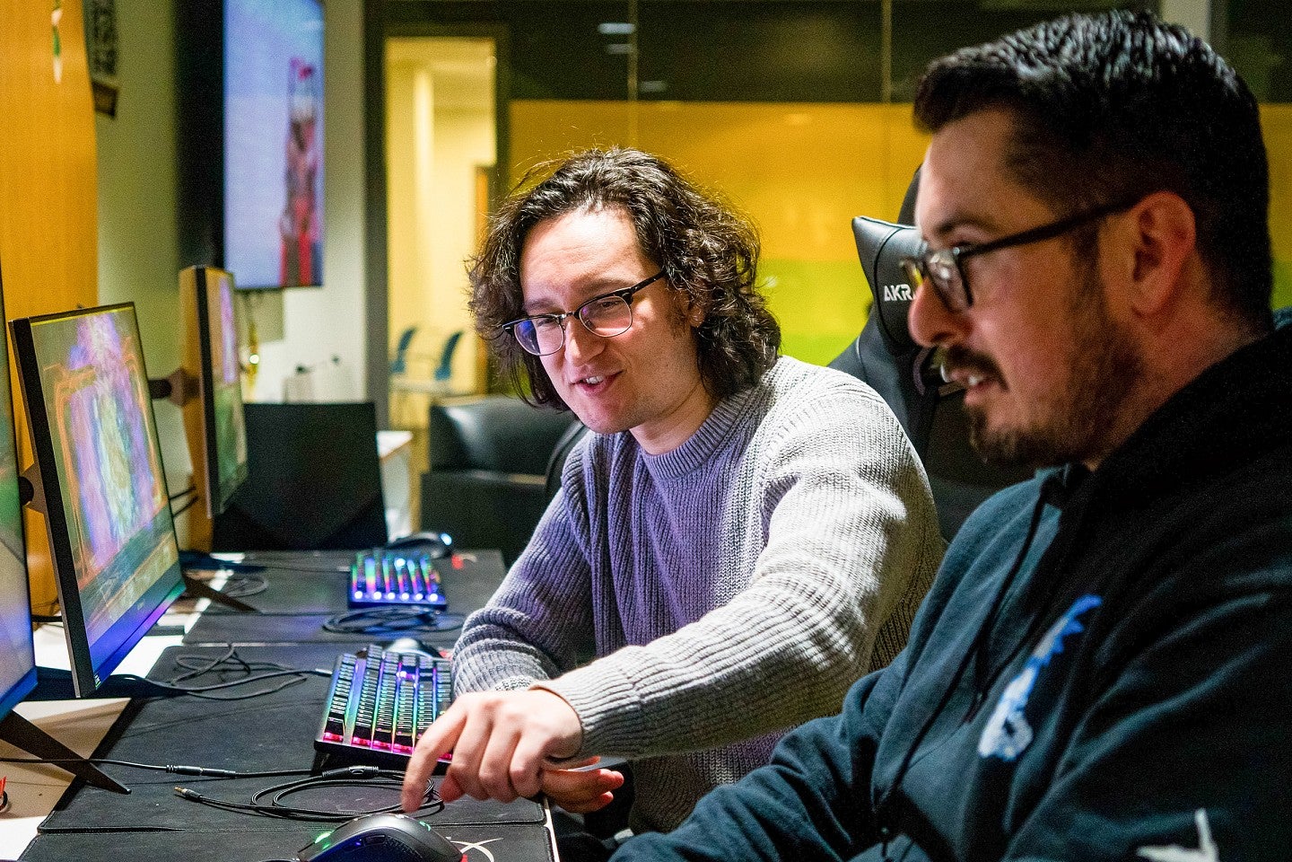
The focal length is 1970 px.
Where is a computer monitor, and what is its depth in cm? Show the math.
Pixel: (99, 482)
Endpoints: (79, 312), (114, 668)
Span in pixels = √((114 - 79)² + (668 - 312)²) = 358 px
Physical span ≈ 31.5 cm
Depth = focal length × physical span / span in pixels = 1970 × 31.5 / 358 = 173.3 cm
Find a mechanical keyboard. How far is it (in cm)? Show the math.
Pixel: (382, 705)
Endpoints: (316, 749), (449, 661)
Span in pixels = √((449 - 316)² + (749 - 661)²) = 159 px
Physical span ≈ 14.1 cm
Depth = focal length × physical span / span in pixels = 1970 × 14.1 / 159 = 174.7 cm
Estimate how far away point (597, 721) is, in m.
1.38
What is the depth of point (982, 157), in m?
1.29
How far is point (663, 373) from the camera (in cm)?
188.4
